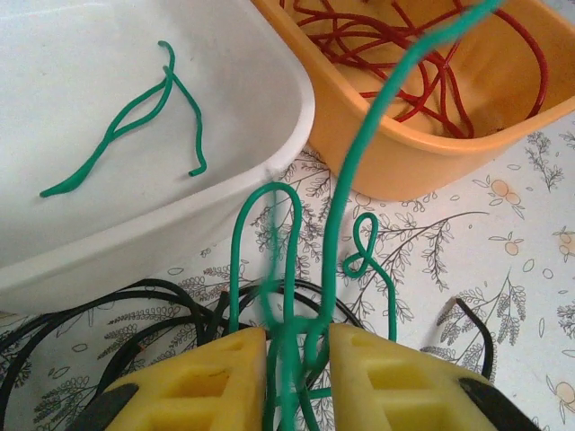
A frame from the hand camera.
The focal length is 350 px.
In the image, is the orange tub @ (431, 162) up or down from the white tub @ (180, 233)? Answer: up
Is the white tub @ (180, 233) currently positioned left of the claw? Return a boolean. Answer: true
Looking at this image, is the white tub @ (180, 233) placed to the right or the left of the orange tub @ (431, 162)? Answer: left
With a forward move of 9 cm, do the fingertips end up beyond where they'd be level with the white tub @ (180, 233)? Return a boolean. Answer: true
